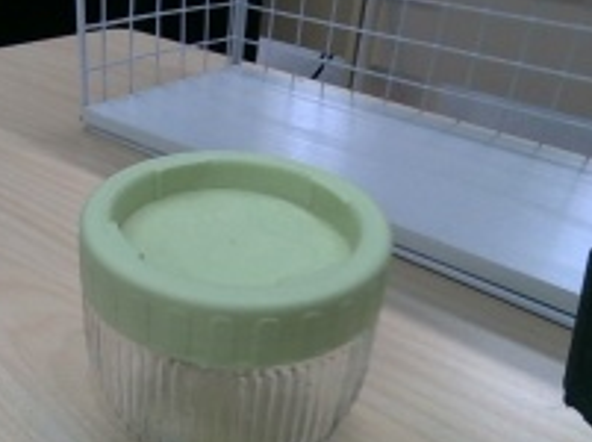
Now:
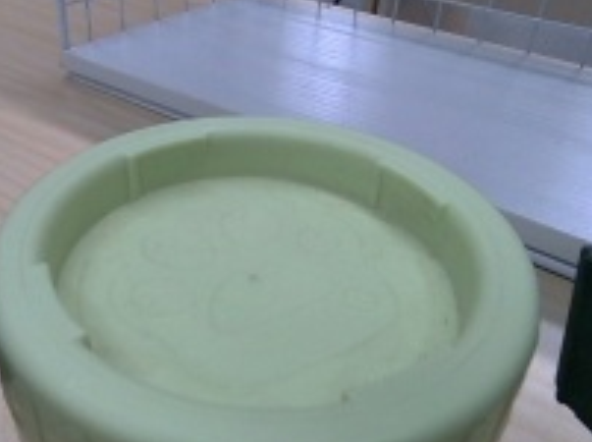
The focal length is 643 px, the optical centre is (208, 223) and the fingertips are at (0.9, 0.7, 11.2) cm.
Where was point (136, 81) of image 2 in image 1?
[142, 133]
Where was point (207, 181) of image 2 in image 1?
[205, 190]
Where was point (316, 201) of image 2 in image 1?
[273, 203]
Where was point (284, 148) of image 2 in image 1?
[254, 171]
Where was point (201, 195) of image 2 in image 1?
[201, 198]
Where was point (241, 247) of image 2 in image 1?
[226, 225]
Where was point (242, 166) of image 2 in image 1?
[228, 182]
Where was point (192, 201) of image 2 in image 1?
[196, 196]
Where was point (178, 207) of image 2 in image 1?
[186, 199]
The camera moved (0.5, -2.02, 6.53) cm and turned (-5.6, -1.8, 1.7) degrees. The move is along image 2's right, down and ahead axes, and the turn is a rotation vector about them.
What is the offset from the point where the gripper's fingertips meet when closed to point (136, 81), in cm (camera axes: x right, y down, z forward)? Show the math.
Same point in image 1: (142, 133)
Lens distortion: small
Corrected for the turn = (142, 133) rotated by (5.6, 1.8, -1.7) degrees = (158, 70)
Disparity in x = 158 - 136 = 22 px
Pixels from centre = 158 - 208 = -50 px
Depth = (focal length · move right - pixels from centre · move ahead) / disparity = (643 · 0.5 - (-50) · 6.53) / 22 = (321.5 - (-326.5)) / 22 = 648 / 22 = 29.5 cm
Right of the camera = (x - centre x) · depth / focal length = (136 - 208) · 29.5 / 643 = -3.3 cm
Down from the camera = (y - centre y) · depth / focal length = (81 - 223) · 29.5 / 643 = -6.5 cm
From the fingertips = (right, down, depth) - fingertips = (-3.3, -6.5, 29.5) - (0.9, 0.7, 11.2) = (-4.2, -7.2, 18.3) cm
Between the fingers? no
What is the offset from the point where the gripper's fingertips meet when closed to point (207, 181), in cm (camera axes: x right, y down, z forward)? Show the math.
Same point in image 1: (205, 190)
Lens distortion: small
Corrected for the turn = (205, 190) rotated by (5.6, 1.8, -1.7) degrees = (223, 126)
Disparity in y = 126 - 181 = -55 px
Pixels from centre = 126 - 223 = -97 px
Depth = (focal length · move down - pixels from centre · move ahead) / disparity = (643 · (-2.02) - (-97) · 6.53) / (-55) = (-1298.86 - (-633.41)) / (-55) = -665.45 / (-55) = 12.1 cm
Right of the camera = (x - centre x) · depth / focal length = (207 - 208) · 12.1 / 643 = 0.0 cm
Down from the camera = (y - centre y) · depth / focal length = (181 - 223) · 12.1 / 643 = -0.8 cm
From the fingertips = (right, down, depth) - fingertips = (0.0, -0.8, 12.1) - (0.9, 0.7, 11.2) = (-0.9, -1.5, 0.9) cm
Between the fingers? maybe
